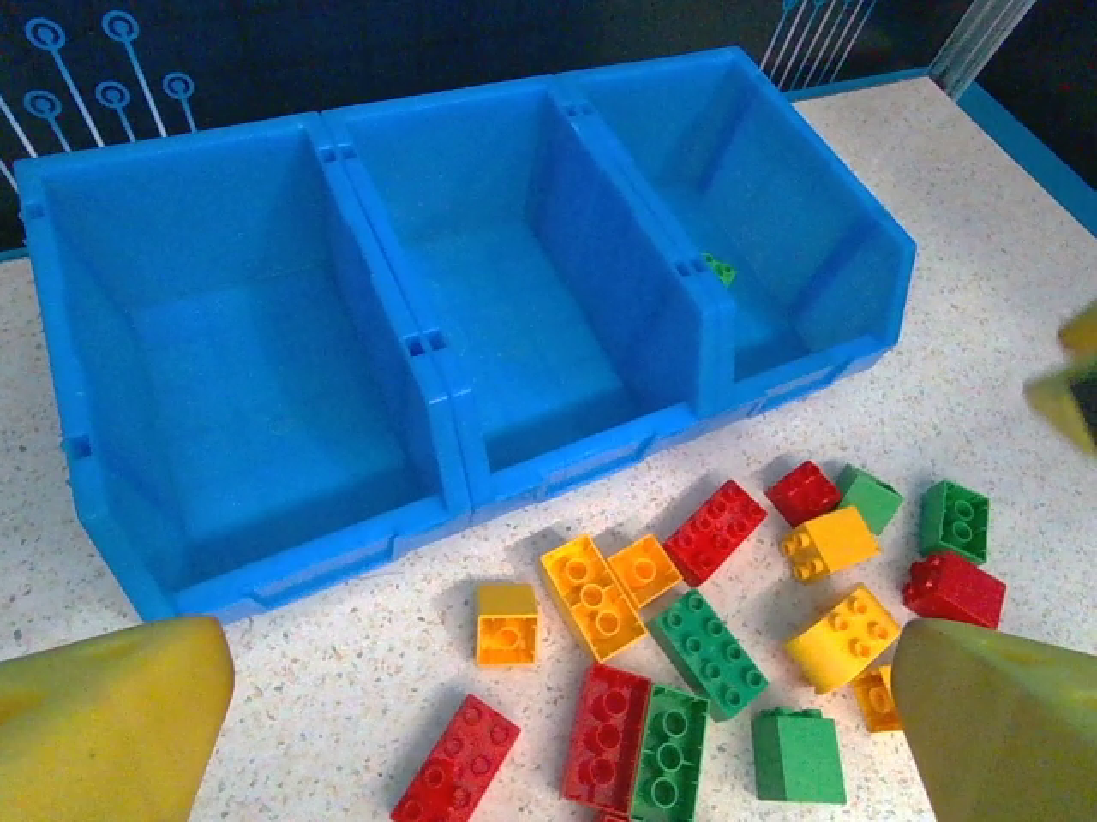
### Which side of the yellow brick near (645, 572), left or right as the camera sees it, would you poke so that it slides farther from the red lego near (448, 788)?
Left.

### From the camera's view, a person staring at the red lego near (448, 788) hears 'look at the yellow brick near (645, 572)'. Which way do they turn, right or left?
Right.

### Suppose the gripper picks items starting from the bottom of the frame and working up. Which of the red lego near (448, 788) or the yellow lego near (600, 612) does it pick first?
The red lego.

